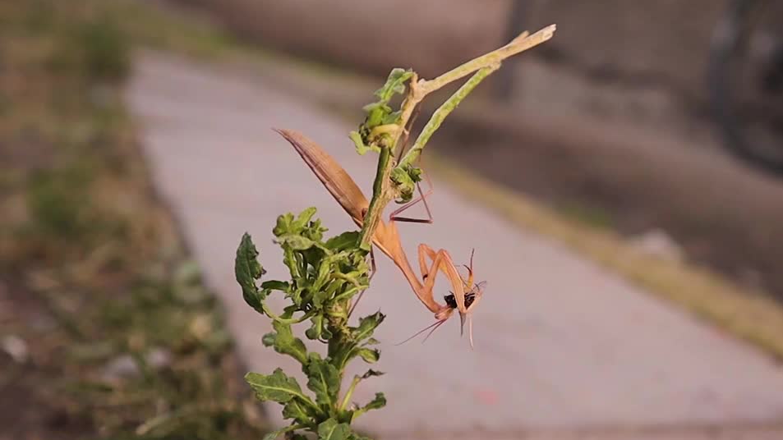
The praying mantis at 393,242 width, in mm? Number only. 13
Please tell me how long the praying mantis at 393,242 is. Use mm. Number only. 59
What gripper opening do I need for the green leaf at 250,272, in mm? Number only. 7
